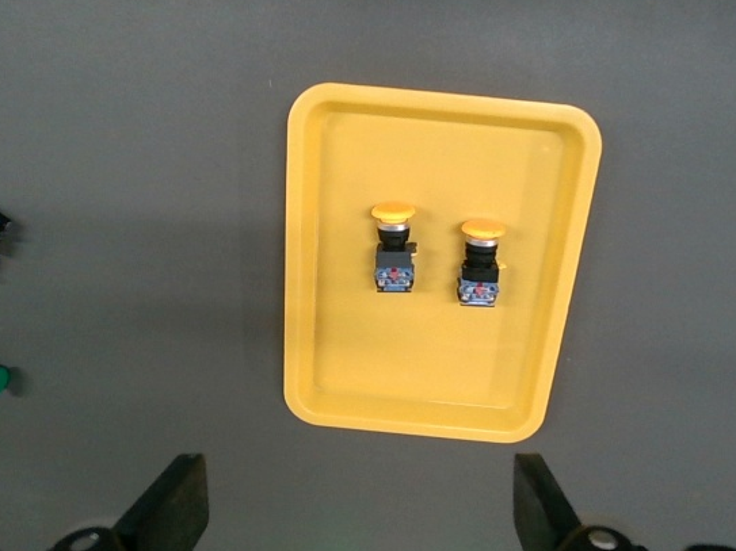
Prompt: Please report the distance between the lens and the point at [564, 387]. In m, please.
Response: 0.538

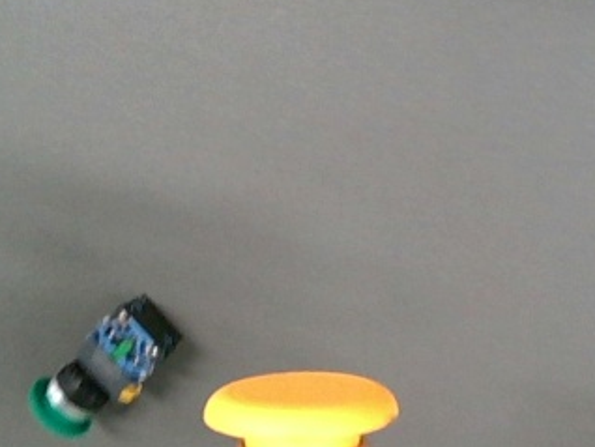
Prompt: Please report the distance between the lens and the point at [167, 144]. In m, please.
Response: 0.380

